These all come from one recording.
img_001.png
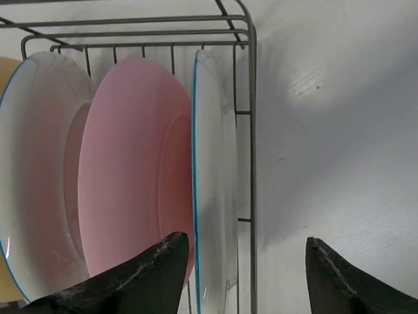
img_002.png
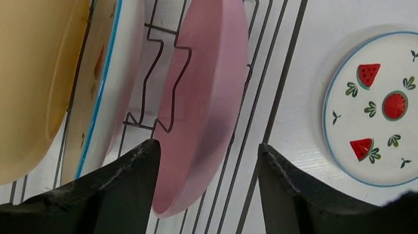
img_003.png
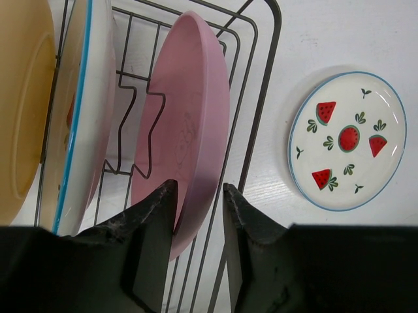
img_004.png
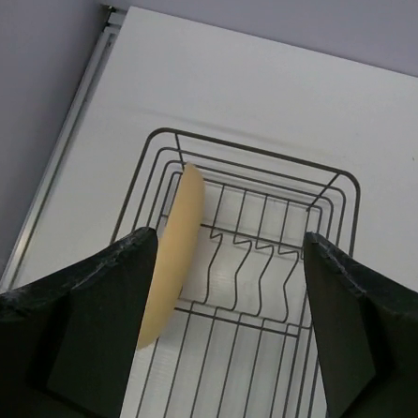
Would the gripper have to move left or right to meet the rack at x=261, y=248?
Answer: right
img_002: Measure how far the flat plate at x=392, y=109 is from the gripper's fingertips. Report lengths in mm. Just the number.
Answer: 344
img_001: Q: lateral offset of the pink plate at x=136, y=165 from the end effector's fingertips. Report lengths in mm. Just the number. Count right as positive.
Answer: -61
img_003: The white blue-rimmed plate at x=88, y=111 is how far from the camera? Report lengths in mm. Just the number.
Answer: 111
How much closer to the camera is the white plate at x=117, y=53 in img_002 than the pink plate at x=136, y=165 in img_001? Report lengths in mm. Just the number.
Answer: 41
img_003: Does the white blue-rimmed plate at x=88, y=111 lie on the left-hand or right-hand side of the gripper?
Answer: left
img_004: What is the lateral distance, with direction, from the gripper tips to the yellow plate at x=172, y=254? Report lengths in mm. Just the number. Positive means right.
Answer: -53
